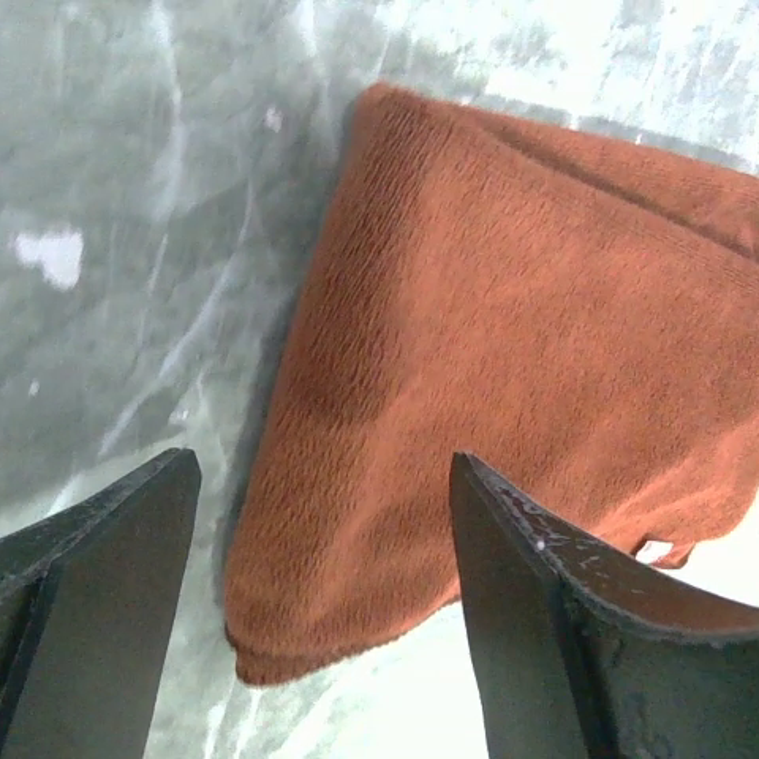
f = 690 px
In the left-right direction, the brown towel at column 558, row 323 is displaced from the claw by 7 cm to the right.
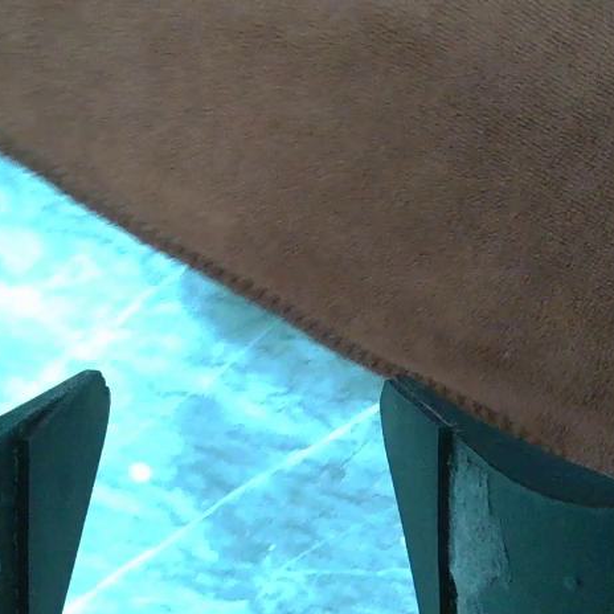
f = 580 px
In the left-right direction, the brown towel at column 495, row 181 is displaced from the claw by 7 cm to the right.
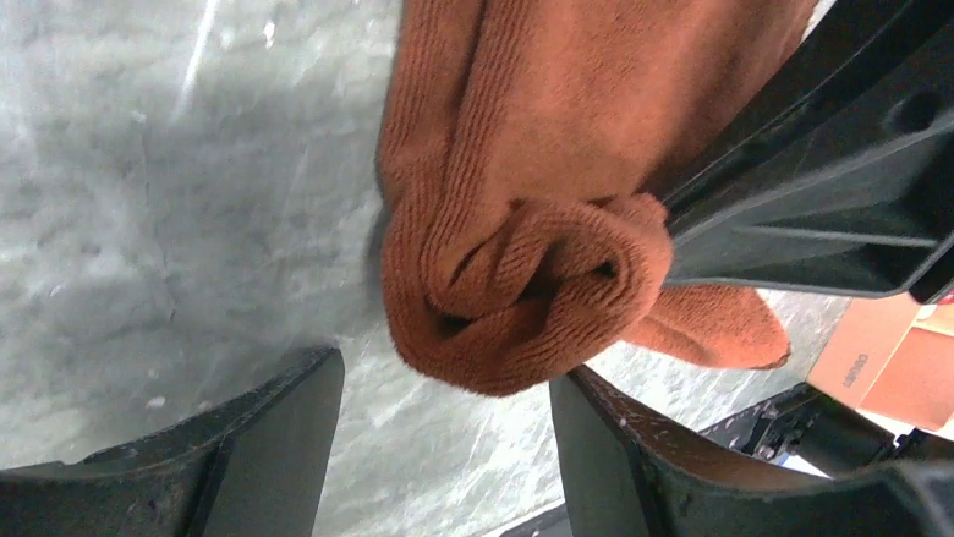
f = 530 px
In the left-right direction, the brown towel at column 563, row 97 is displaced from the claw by 3 cm to the right.
